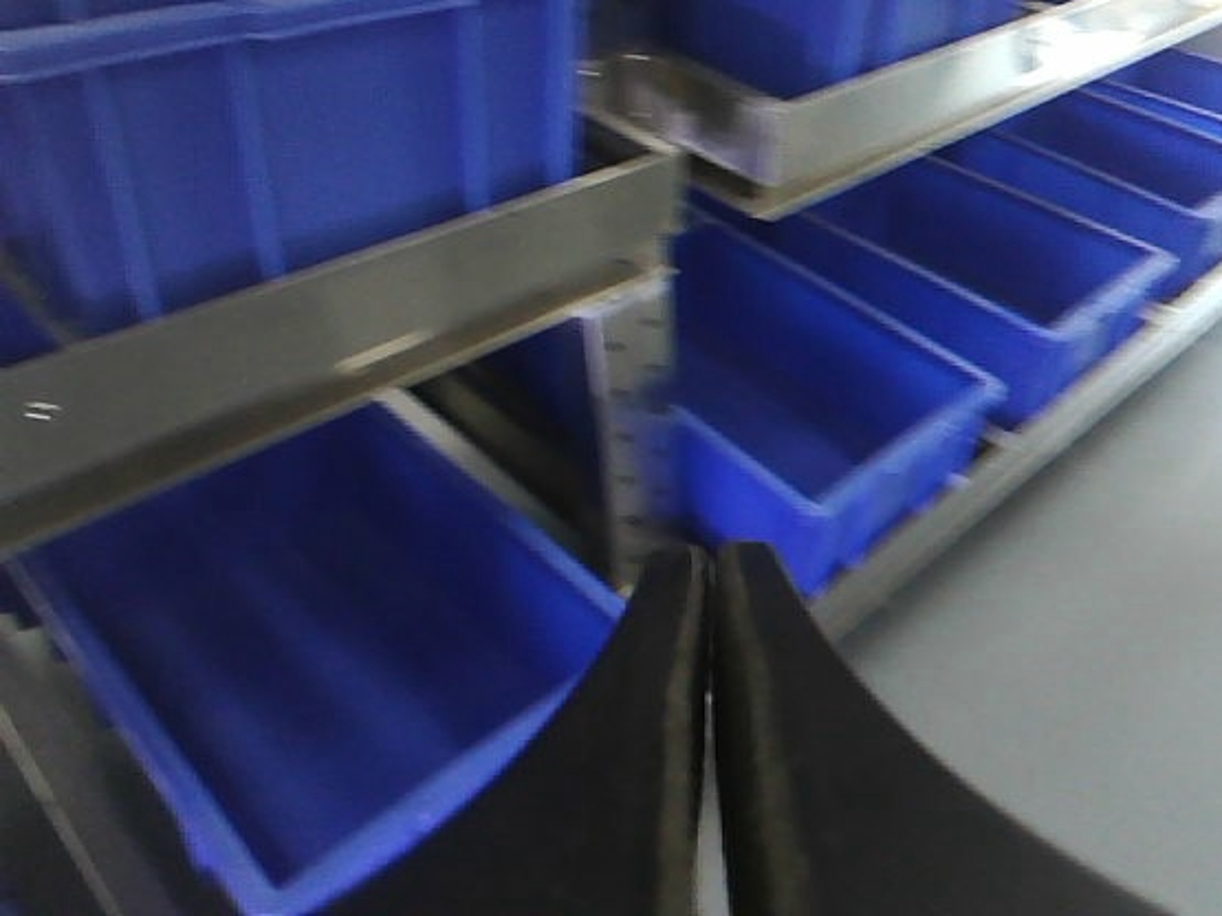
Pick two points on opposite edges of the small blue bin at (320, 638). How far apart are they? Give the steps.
Physical size ≈ 34.9 cm
Opposite edges: (136, 754), (519, 515)
Apparent size = √((519 − 136)² + (754 − 515)²) = 451 px
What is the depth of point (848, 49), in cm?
93.0
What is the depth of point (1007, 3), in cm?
109.7
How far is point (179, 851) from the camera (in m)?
0.86
